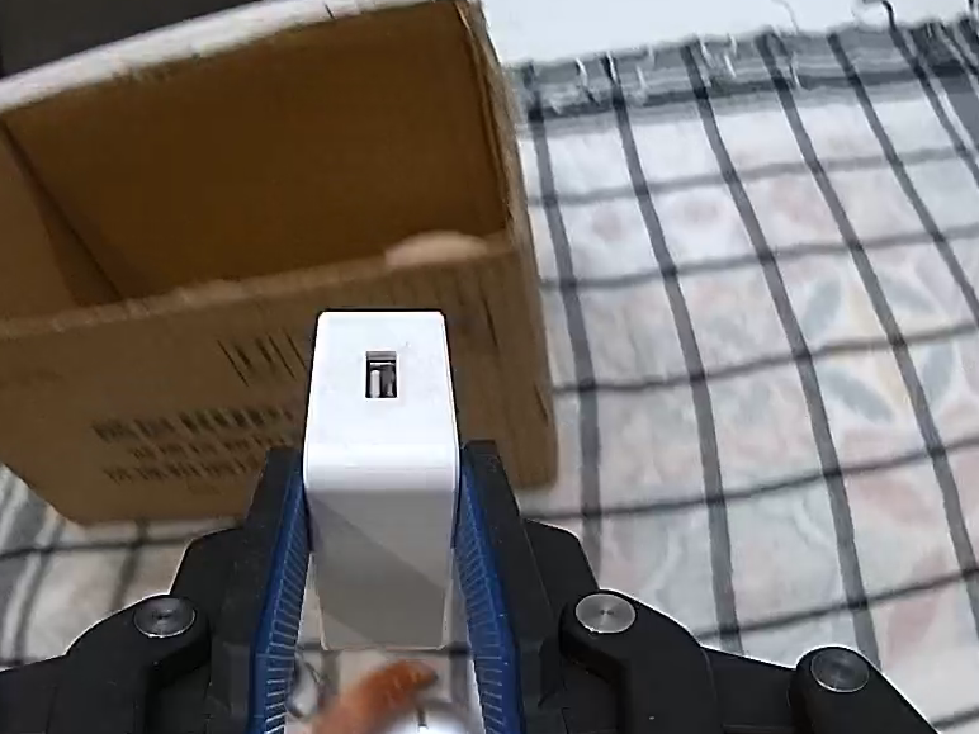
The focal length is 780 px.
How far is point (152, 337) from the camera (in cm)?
22.6
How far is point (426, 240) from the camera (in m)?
0.358
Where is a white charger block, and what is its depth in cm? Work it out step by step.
Location: (382, 402)
Edges: (303, 480), (457, 480)
Span in the image = 457 - 303 = 154 px
Actual span ≈ 2.1 cm
Depth = focal length * actual span / span in the image = 780 * 2.1 / 154 = 10.6 cm
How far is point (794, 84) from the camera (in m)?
0.431
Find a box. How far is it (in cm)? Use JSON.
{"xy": [143, 242], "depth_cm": 39.8}
